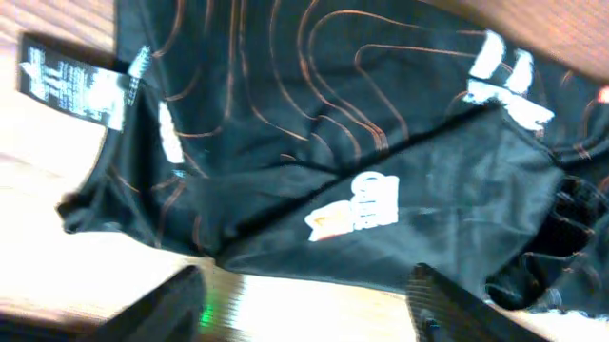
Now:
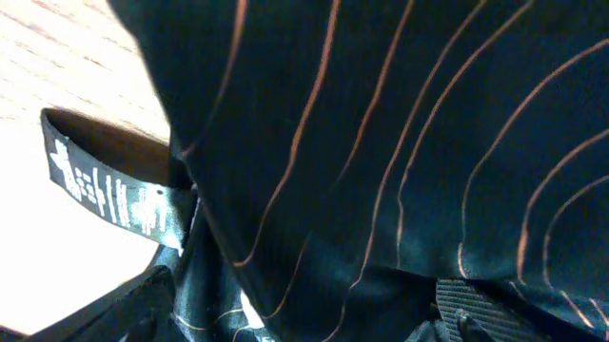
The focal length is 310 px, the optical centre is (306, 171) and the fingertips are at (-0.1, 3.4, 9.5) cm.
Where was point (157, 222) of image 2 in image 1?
[105, 105]
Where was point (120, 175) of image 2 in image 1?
[80, 64]
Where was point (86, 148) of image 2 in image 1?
[54, 49]
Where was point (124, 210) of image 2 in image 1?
[80, 97]
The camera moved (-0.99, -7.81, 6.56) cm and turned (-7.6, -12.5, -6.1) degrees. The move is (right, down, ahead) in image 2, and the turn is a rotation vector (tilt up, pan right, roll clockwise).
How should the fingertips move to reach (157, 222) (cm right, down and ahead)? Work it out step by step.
Match in image 1: (105, 105)
Lens distortion: small
Without the rotation = (105, 105) rotated by (7.6, 12.5, 6.1) degrees = (194, 53)
Disparity in y = 53 - 222 = -169 px
Pixels from centre = 53 - 171 = -118 px
Depth = (focal length · move down - pixels from centre · move ahead) / disparity = (310 · (-7.81) - (-118) · 6.56) / (-169) = (-2421.1 - (-774.08)) / (-169) = -1647.02 / (-169) = 9.7 cm
Right of the camera = (x - centre x) · depth / focal length = (157 - 306) · 9.7 / 310 = -4.7 cm
Down from the camera = (y - centre y) · depth / focal length = (222 - 171) · 9.7 / 310 = 1.6 cm
Offset = (right, down, depth) - fingertips = (-4.7, 1.6, 9.7) - (-0.1, 3.4, 9.5) = (-4.6, -1.8, 0.2) cm
Between the fingers? maybe
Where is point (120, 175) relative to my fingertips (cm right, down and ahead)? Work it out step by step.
Match in image 1: (80, 64)
Lens distortion: small
Without the rotation = (80, 64) rotated by (7.6, 12.5, 6.1) degrees = (175, 13)
Disparity in y = 13 - 175 = -162 px
Pixels from centre = 13 - 171 = -158 px
Depth = (focal length · move down - pixels from centre · move ahead) / disparity = (310 · (-7.81) - (-158) · 6.56) / (-162) = (-2421.1 - (-1036.48)) / (-162) = -1384.62 / (-162) = 8.5 cm
Right of the camera = (x - centre x) · depth / focal length = (120 - 306) · 8.5 / 310 = -5.1 cm
Down from the camera = (y - centre y) · depth / focal length = (175 - 171) · 8.5 / 310 = 0.1 cm
Offset = (right, down, depth) - fingertips = (-5.1, 0.1, 8.5) - (-0.1, 3.4, 9.5) = (-5.0, -3.3, -1.0) cm
Between the fingers? no
